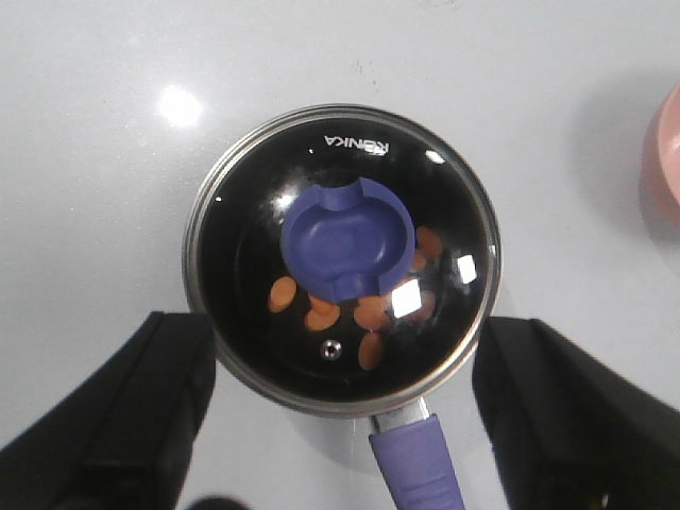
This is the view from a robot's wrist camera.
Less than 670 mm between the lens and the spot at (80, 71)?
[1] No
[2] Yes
[2]
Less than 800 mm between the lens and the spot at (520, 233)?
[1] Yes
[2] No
[1]
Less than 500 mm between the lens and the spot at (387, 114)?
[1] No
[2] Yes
[2]
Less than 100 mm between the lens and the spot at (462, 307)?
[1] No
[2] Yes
[1]
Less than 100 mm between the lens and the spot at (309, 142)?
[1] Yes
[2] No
[2]
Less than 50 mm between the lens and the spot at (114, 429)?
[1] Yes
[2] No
[2]
